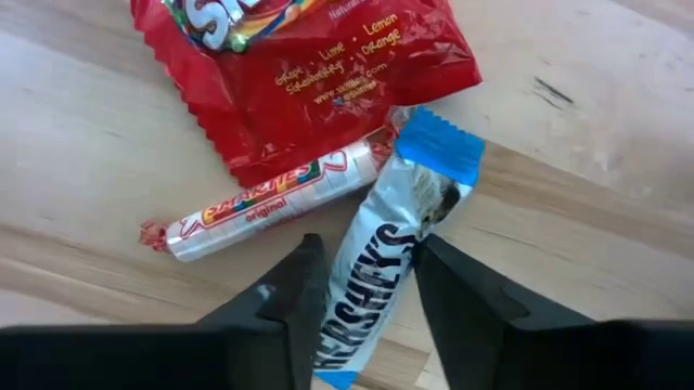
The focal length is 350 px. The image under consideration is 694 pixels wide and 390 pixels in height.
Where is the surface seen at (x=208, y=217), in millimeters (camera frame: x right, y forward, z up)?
(-39, 100, -7)

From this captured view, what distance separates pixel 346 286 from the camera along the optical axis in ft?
0.313

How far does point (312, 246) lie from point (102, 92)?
75mm

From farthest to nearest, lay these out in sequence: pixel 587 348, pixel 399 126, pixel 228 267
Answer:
pixel 228 267 > pixel 399 126 > pixel 587 348

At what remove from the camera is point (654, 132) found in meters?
0.099

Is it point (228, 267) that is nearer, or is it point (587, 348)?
point (587, 348)

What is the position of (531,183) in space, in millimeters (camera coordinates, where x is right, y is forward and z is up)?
(55, 104, 3)

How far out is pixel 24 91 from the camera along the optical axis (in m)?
0.100

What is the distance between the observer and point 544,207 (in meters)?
0.106

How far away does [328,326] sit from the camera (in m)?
0.100

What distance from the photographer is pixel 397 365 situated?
12.2cm

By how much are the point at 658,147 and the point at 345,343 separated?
107 mm

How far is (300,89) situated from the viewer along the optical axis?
91mm

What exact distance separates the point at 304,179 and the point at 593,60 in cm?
8.5

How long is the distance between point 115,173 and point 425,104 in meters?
0.095

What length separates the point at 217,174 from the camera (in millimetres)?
105

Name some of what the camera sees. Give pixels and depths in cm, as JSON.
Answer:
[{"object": "pink stick", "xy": [277, 200], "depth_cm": 9.7}, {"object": "blue-white bar", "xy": [374, 275], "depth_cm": 9.3}]
